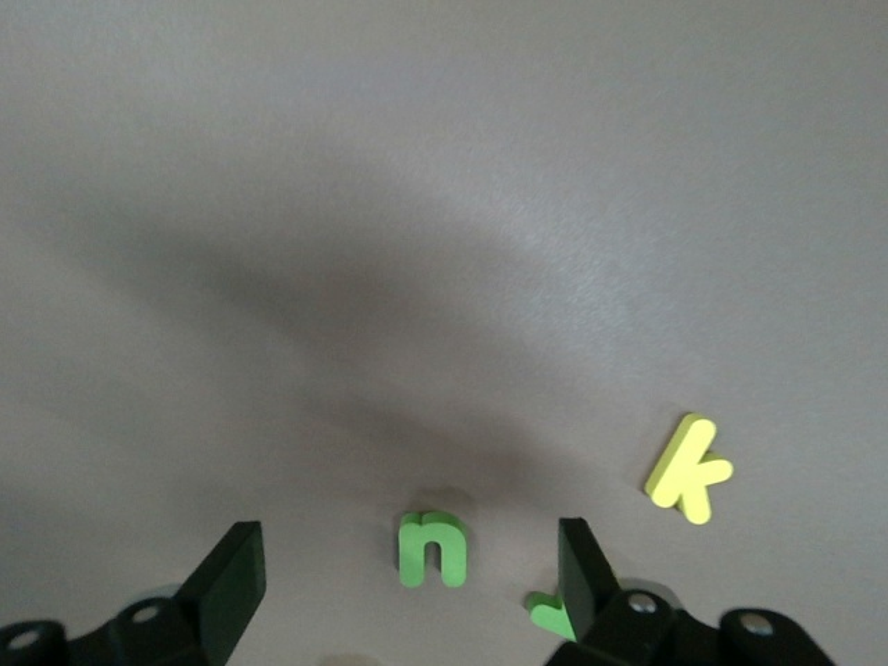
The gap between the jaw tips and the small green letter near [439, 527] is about 2 cm.
